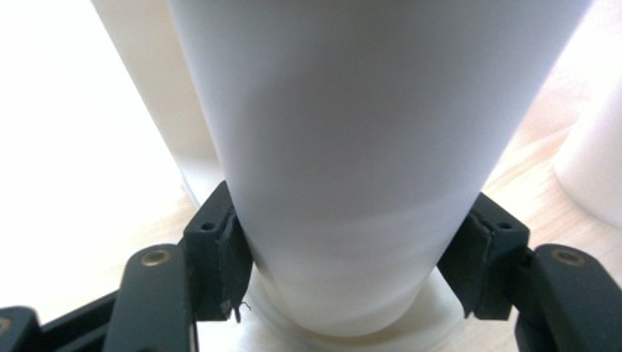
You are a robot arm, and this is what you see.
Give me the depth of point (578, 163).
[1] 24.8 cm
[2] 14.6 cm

2

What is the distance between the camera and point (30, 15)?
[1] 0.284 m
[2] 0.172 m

1

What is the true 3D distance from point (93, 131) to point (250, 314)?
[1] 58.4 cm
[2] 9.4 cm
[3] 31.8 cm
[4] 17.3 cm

4

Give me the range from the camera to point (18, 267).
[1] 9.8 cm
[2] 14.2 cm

2

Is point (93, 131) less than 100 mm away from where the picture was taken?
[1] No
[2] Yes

1

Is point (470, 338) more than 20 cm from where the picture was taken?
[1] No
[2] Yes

1

